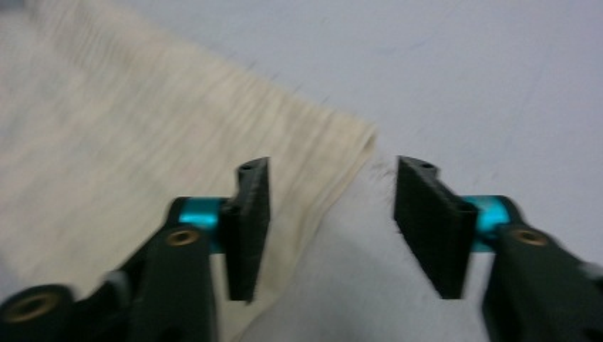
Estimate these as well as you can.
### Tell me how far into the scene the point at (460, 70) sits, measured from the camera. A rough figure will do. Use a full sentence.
Seen from the camera, the point at (460, 70) lies at a depth of 20cm.

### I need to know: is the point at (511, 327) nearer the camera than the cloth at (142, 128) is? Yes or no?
Yes

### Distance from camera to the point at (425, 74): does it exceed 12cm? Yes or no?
Yes

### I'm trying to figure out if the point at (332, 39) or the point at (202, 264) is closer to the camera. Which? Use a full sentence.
Of the point at (332, 39) and the point at (202, 264), the camera is closer to the point at (202, 264).

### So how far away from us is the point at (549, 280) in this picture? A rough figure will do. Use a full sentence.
Along the camera's viewing axis, the point at (549, 280) is 5cm out.

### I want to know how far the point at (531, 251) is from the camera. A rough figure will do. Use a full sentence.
Measured from the camera, the point at (531, 251) is 6cm away.

